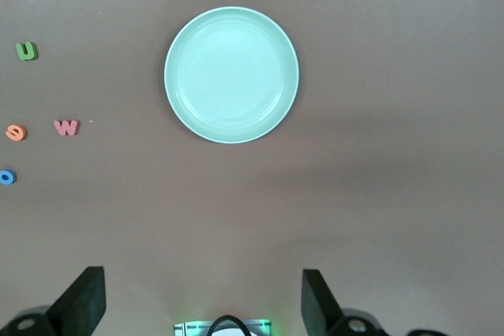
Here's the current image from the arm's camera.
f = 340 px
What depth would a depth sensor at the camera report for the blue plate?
0.515 m
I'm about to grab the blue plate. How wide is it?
0.197 m
